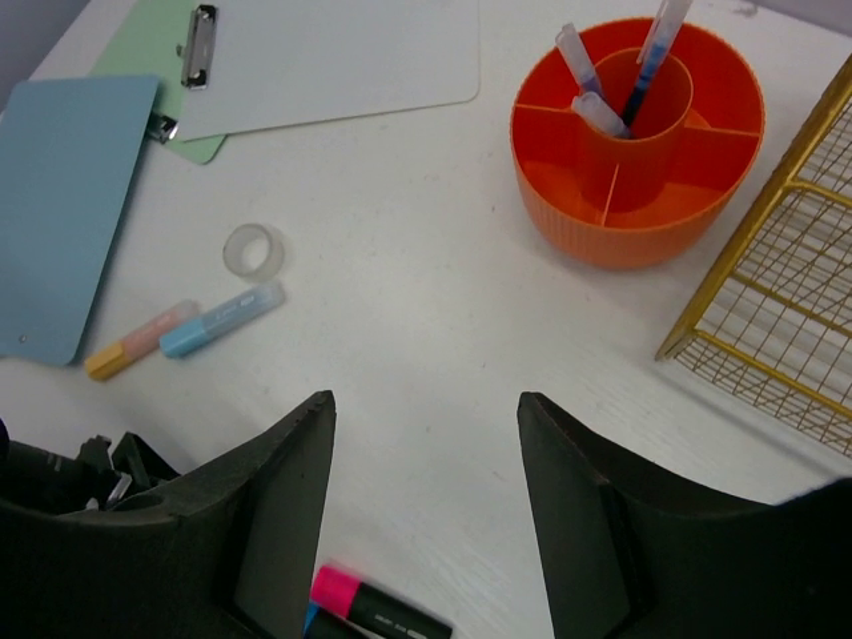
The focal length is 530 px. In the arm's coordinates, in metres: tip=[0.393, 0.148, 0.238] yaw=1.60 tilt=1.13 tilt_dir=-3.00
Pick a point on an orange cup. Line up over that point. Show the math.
Orange cup: at (622, 173)
Where the gripper would land: (510, 446)
Error right in the picture: about 0.086 m
Error up in the picture: about 0.160 m
Picture right, in the arm's axes = (cos(yaw), sin(yaw)) = (cos(1.60), sin(1.60)) = (-0.029, 1.000)
Picture up, in the arm's axes = (-sin(yaw), cos(yaw)) = (-1.000, -0.029)
Move = error right * picture right + error up * picture up = 0.086 * (-0.029, 1.000) + 0.160 * (-1.000, -0.029) = (-0.162, 0.081) m
Target = tip + move = (0.393, 0.148) + (-0.162, 0.081) = (0.231, 0.229) m
Length of the move = sqrt((-0.162)^2 + 0.081^2) = 0.181 m
Already lined up (within 0.02 m)? 0.181 >= 0.02, so no
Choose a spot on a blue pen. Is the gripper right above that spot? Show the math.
Blue pen: at (229, 316)
Where the gripper would land: (510, 446)
Error right in the picture: about -0.233 m
Error up in the picture: about 0.113 m
Picture right, in the arm's axes = (cos(yaw), sin(yaw)) = (cos(1.60), sin(1.60)) = (-0.029, 1.000)
Picture up, in the arm's axes = (-sin(yaw), cos(yaw)) = (-1.000, -0.029)
Move = error right * picture right + error up * picture up = -0.233 * (-0.029, 1.000) + 0.113 * (-1.000, -0.029) = (-0.106, -0.236) m
Target = tip + move = (0.393, 0.148) + (-0.106, -0.236) = (0.287, -0.088) m
Length of the move = sqrt((-0.106)^2 + (-0.236)^2) = 0.259 m
Lined up (within 0.02 m)? 0.259 >= 0.02, so no
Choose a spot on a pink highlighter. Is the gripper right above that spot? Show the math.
Pink highlighter: at (108, 362)
Where the gripper would land: (510, 446)
Error right in the picture: about -0.355 m
Error up in the picture: about 0.079 m
Picture right, in the arm's axes = (cos(yaw), sin(yaw)) = (cos(1.60), sin(1.60)) = (-0.029, 1.000)
Picture up, in the arm's axes = (-sin(yaw), cos(yaw)) = (-1.000, -0.029)
Move = error right * picture right + error up * picture up = -0.355 * (-0.029, 1.000) + 0.079 * (-1.000, -0.029) = (-0.069, -0.357) m
Target = tip + move = (0.393, 0.148) + (-0.069, -0.357) = (0.324, -0.209) m
Length of the move = sqrt((-0.069)^2 + (-0.357)^2) = 0.364 m
Lined up (within 0.02 m)? 0.364 >= 0.02, so no
